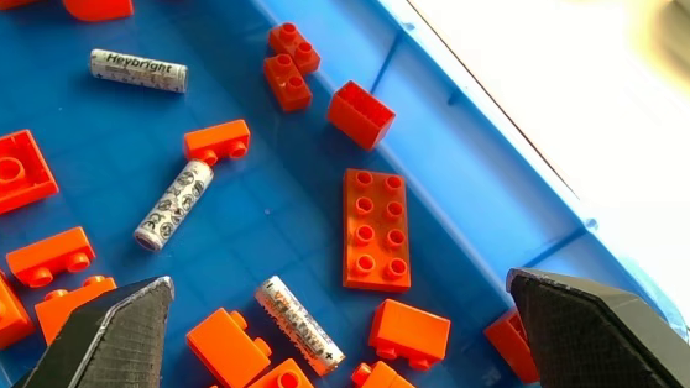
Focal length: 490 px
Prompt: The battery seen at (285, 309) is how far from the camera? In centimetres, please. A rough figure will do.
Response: Approximately 19 centimetres.

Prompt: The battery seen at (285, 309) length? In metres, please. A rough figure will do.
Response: Looks like 0.04 metres.

